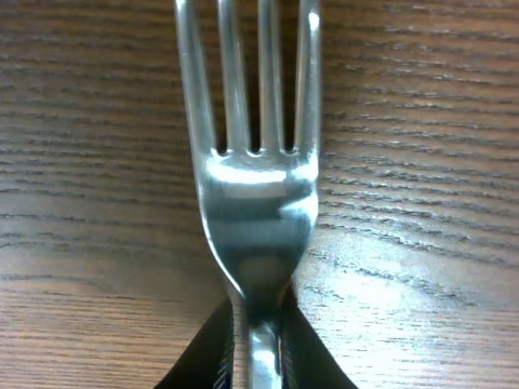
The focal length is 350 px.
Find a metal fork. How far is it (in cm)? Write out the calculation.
Location: (255, 184)
Edges: (198, 194), (316, 194)
Span in the image = 316 - 198 = 118 px
Real span: about 2.6 cm
Distance from the camera = focal length * real span / span in the image = 350 * 2.6 / 118 = 7.7 cm
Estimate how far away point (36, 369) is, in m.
0.106
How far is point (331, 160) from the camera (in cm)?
7.6
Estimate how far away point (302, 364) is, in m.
0.062
